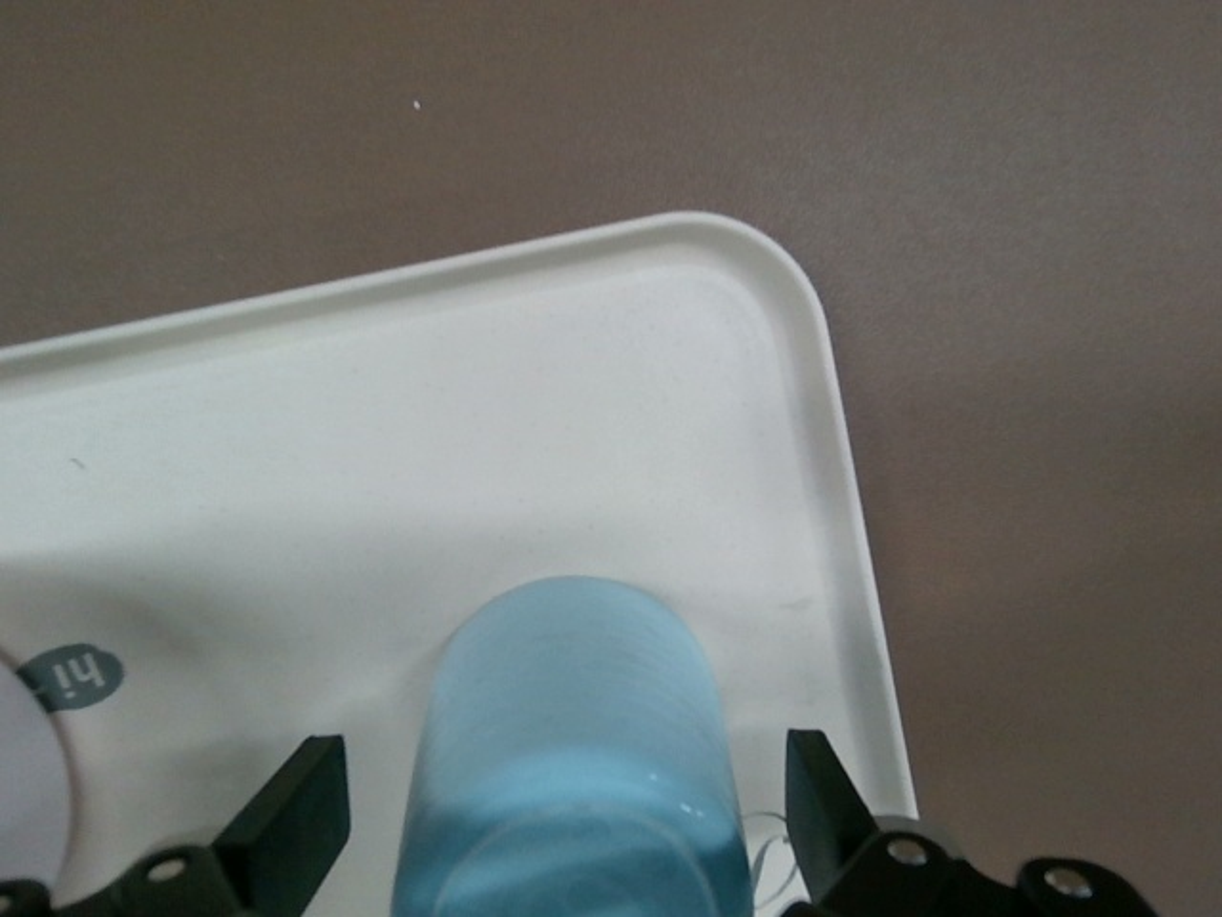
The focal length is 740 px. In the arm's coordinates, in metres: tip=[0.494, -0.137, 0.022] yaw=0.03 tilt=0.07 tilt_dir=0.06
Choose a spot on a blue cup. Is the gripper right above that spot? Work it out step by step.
Blue cup: at (573, 744)
Spot straight below the gripper: (570, 699)
Gap right in the picture ≈ 0.001 m
Gap up in the picture ≈ 0.024 m, ignoring height (the point only appears below the landing spot because of the viewpoint)
Picture right, in the arm's axes = (cos(yaw), sin(yaw)) = (cos(0.03), sin(0.03)) = (1.000, 0.030)
Picture up, in the arm's axes = (-sin(yaw), cos(yaw)) = (-0.030, 1.000)
Move = gap right * picture right + gap up * picture up = 0.001 * (1.000, 0.030) + 0.024 * (-0.030, 1.000) = (0.000, 0.024) m
New position = tip + move = (0.494, -0.137) + (0.000, 0.024) = (0.494, -0.113) m
Length of the move = sqrt(0.000^2 + 0.024^2) = 0.024 m
Lined up (within 0.02 m)? 0.024 >= 0.02, so no
